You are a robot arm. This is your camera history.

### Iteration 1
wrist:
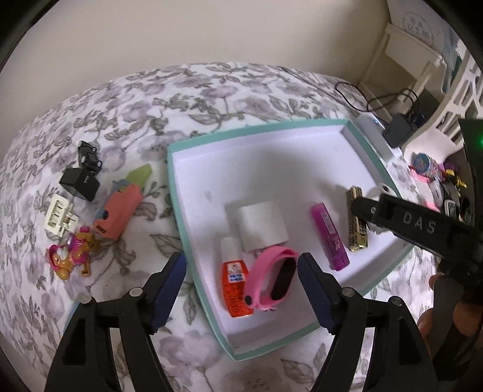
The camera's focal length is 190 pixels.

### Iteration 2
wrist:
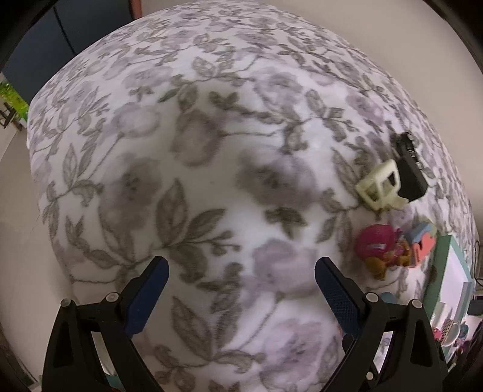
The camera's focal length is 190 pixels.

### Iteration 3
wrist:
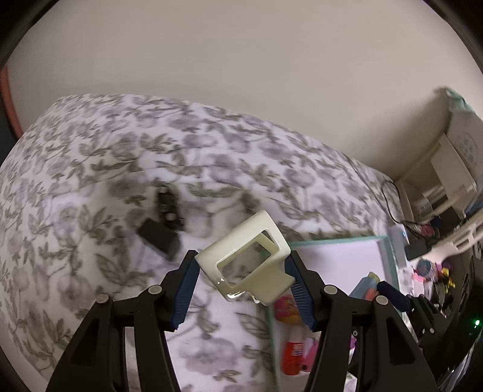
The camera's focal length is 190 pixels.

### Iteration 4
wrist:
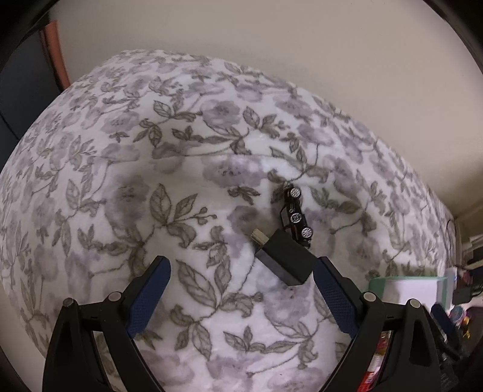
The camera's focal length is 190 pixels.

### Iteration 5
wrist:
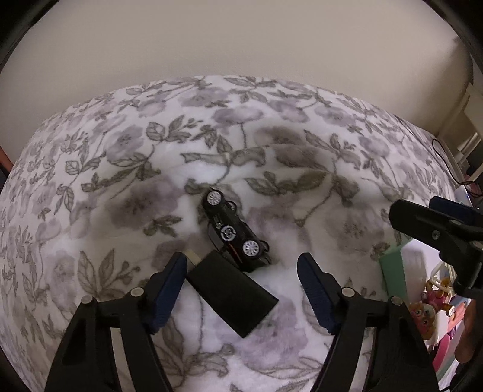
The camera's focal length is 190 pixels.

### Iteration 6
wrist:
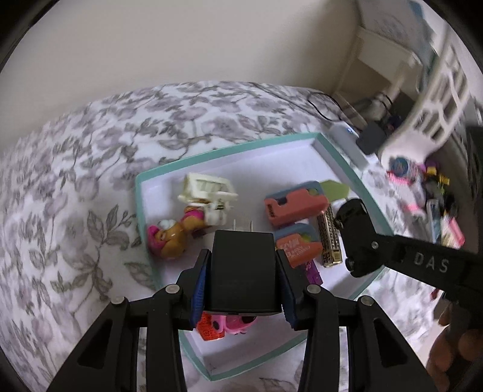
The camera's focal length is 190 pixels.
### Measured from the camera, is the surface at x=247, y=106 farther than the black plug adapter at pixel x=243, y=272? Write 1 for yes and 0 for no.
1

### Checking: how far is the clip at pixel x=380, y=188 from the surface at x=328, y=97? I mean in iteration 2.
That's roughly 0.135 meters.

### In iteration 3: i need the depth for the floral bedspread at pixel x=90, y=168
Somewhere near 0.254 meters.

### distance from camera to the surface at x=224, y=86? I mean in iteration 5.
The depth is 0.262 meters.

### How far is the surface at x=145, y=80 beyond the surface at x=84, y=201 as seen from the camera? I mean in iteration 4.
0.104 meters.

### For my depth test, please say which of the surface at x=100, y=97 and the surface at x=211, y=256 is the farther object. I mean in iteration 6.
The surface at x=100, y=97 is further away.

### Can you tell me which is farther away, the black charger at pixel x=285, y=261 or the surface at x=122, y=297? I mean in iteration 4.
The black charger at pixel x=285, y=261 is deeper.

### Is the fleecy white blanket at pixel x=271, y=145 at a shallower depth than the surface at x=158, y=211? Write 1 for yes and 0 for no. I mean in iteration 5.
0

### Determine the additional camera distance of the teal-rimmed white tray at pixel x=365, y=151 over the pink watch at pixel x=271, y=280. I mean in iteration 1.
Estimated 0.073 meters.

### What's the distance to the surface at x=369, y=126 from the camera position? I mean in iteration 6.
It's roughly 0.243 meters from the lens.

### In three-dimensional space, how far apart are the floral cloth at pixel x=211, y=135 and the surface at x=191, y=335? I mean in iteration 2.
That's roughly 0.167 meters.

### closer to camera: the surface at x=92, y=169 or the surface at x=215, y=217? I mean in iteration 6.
The surface at x=215, y=217, by the look of it.

